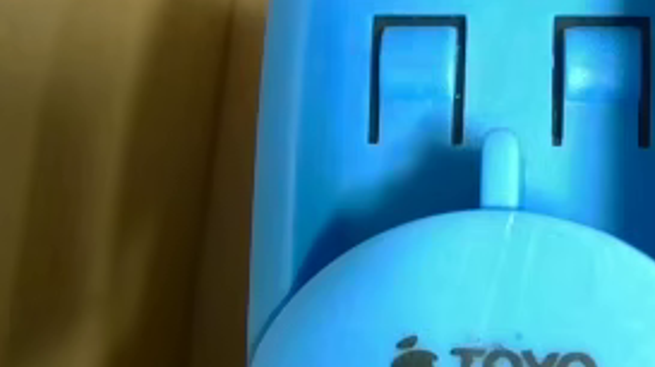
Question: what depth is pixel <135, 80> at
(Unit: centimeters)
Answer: 14.3 cm

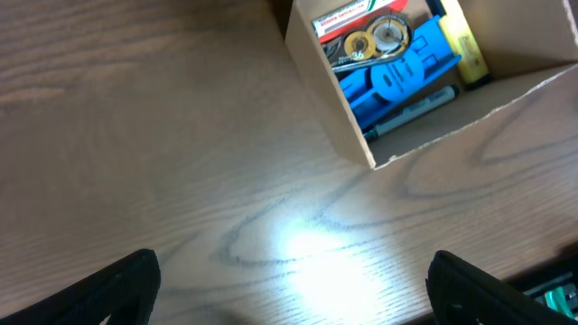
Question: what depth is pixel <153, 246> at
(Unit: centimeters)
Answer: 31.0 cm

